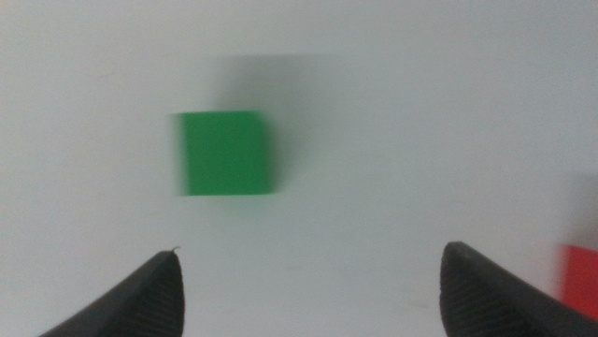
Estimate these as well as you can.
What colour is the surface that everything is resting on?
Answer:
It is a pale, whitish grey.
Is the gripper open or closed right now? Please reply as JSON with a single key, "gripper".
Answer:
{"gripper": "open"}
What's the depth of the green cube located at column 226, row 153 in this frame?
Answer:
about 24.0 cm
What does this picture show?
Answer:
A blurry close-up view of a pale surface with a green block on it, part of a red object at the right edge, and two dark gripper fingers at the bottom.
